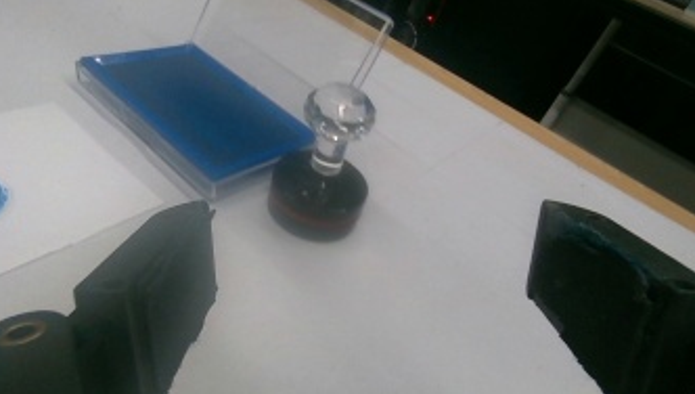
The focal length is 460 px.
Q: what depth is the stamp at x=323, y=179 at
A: around 23.5 cm
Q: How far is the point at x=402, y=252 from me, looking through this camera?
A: around 25.7 cm
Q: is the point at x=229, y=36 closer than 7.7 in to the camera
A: no
